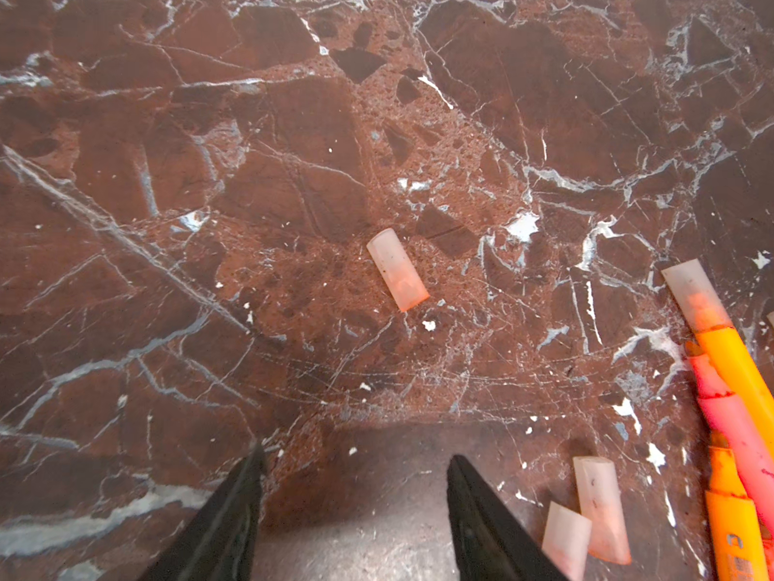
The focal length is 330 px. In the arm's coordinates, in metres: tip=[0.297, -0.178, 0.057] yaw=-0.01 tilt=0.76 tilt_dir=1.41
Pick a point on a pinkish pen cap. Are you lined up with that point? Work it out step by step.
Pinkish pen cap: at (409, 291)
Where the gripper would land if lowered vertically: (335, 448)
Error right in the image ≈ 0.032 m
Error up in the image ≈ 0.064 m
Image right, in the arm's axes = (cos(yaw), sin(yaw)) = (cos(-0.01), sin(-0.01)) = (1.000, -0.010)
Image up, in the arm's axes = (-sin(yaw), cos(yaw)) = (0.010, 1.000)
Move = error right × image right + error up × image up = 0.032 × (1.000, -0.010) + 0.064 × (0.010, 1.000) = (0.033, 0.064) m
New position = tip + move = (0.297, -0.178) + (0.033, 0.064) = (0.330, -0.114) m
Length of the move = √(0.033² + 0.064²) = 0.072 m
Lined up (within 0.02 m)? 0.072 ≥ 0.02, so no
